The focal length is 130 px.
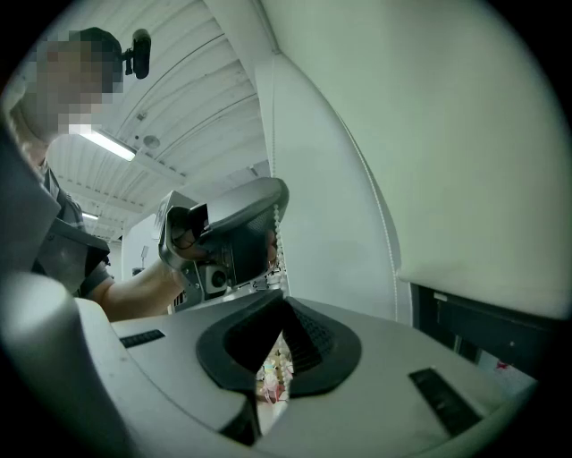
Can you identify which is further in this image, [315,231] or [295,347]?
[315,231]

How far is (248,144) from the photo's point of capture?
172.1 cm

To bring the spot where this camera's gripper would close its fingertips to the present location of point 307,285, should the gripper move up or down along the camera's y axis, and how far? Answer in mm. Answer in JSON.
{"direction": "down", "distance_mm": 58}

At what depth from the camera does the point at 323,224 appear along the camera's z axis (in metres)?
0.26

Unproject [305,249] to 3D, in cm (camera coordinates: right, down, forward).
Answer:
(4.3, 4.1, 26.4)

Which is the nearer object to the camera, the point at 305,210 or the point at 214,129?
the point at 305,210

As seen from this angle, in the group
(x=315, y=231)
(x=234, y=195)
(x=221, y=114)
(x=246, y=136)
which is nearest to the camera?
(x=234, y=195)

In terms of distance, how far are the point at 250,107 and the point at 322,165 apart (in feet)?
5.19

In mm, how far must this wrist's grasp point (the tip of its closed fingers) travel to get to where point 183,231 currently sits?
127

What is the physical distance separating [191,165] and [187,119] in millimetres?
863

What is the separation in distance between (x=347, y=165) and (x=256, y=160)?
5.883ft

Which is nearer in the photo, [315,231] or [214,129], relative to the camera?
[315,231]

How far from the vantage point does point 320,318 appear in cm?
7.0

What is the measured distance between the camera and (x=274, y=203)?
127 millimetres

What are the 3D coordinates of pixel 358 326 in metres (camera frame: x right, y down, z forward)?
(0.041, 0.054, 0.059)

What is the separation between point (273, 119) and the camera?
0.36 metres

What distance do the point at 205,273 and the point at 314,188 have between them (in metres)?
0.25

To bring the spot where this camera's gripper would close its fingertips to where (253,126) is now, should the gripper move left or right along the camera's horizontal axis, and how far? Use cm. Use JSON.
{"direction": "left", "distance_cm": 37.7}

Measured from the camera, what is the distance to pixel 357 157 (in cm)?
26.4

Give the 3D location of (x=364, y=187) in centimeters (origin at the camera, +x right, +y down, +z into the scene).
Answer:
(16.7, -8.5, 24.9)

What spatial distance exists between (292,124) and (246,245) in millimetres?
375

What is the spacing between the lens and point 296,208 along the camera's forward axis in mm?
285

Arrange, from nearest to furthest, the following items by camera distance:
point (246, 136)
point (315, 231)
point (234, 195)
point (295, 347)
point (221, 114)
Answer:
1. point (295, 347)
2. point (234, 195)
3. point (315, 231)
4. point (221, 114)
5. point (246, 136)

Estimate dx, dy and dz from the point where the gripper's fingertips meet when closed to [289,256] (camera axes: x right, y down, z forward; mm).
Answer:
(18, 4, 165)

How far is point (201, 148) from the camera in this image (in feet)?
5.12

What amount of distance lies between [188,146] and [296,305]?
2238 millimetres

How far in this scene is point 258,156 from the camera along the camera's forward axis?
5.793ft
